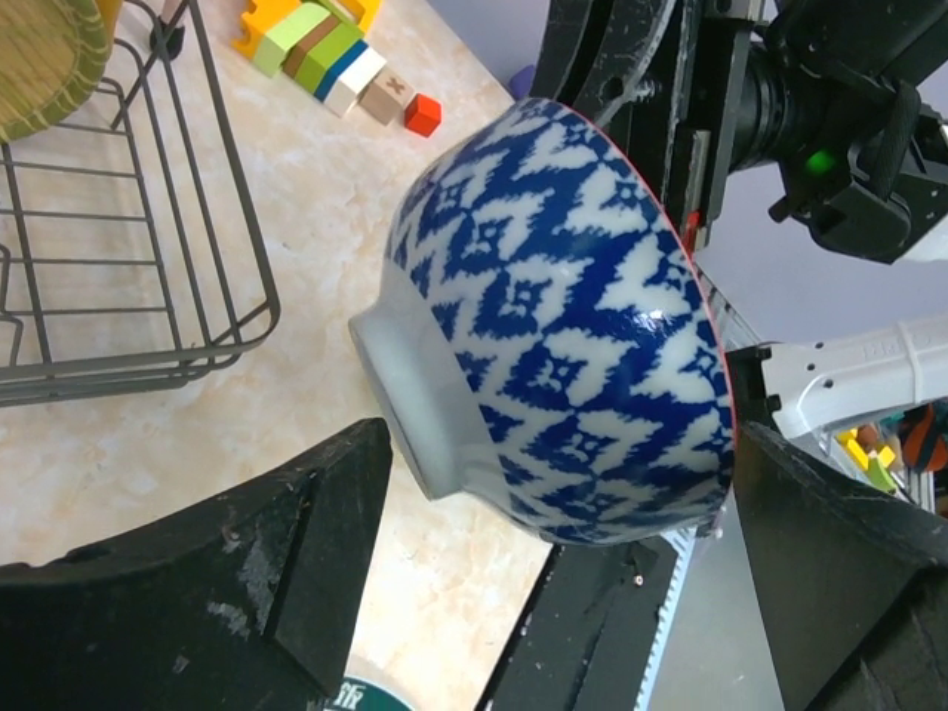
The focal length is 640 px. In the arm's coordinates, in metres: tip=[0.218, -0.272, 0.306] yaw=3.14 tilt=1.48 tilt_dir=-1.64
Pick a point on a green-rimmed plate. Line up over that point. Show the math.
Green-rimmed plate: pixel (33, 45)
Going straight down, the gripper lands at: (226, 631)
Offset right in the image ≈ -0.176 m
Offset up in the image ≈ 0.219 m
Image right, in the arm's axes = (cos(yaw), sin(yaw)) = (cos(3.14), sin(3.14)) = (-1.000, 0.002)
Image up, in the arm's axes = (-sin(yaw), cos(yaw)) = (-0.002, -1.000)
Move = offset right × image right + offset up × image up = -0.176 × (-1.000, 0.002) + 0.219 × (-0.002, -1.000) = (0.176, -0.219) m
Target = tip + move = (0.218, -0.272) + (0.176, -0.219) = (0.394, -0.491) m
Length of the move = √(0.176² + (-0.219)²) = 0.281 m
Lined up before moving (within 0.02 m)? 0.281 ≥ 0.02, so no
